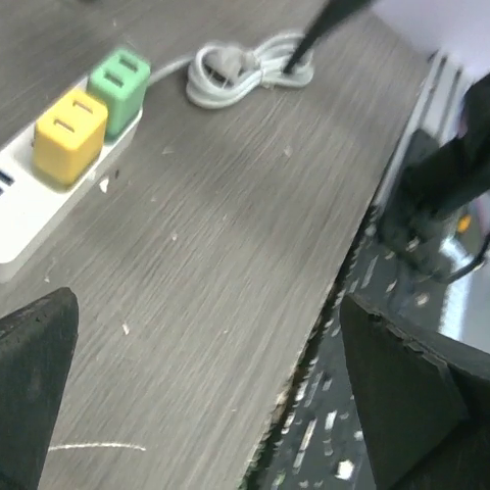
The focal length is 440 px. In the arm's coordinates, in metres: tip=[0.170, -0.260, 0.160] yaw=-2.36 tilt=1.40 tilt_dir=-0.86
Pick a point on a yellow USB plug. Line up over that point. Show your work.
Yellow USB plug: pixel (72, 123)
Where the gripper would land: (112, 386)
Error right in the picture ≈ -0.054 m
Error up in the picture ≈ 0.117 m
Picture right, in the arm's axes = (cos(yaw), sin(yaw)) = (cos(-2.36), sin(-2.36)) = (-0.710, -0.704)
Picture up, in the arm's axes = (-sin(yaw), cos(yaw)) = (0.704, -0.710)
Move = error right * picture right + error up * picture up = -0.054 * (-0.710, -0.704) + 0.117 * (0.704, -0.710) = (0.121, -0.045) m
Target = tip + move = (0.170, -0.260) + (0.121, -0.045) = (0.291, -0.305) m
Distance to move = sqrt(0.121^2 + (-0.045)^2) = 0.129 m
Lined up before moving (within 0.02 m)? 0.129 >= 0.02, so no
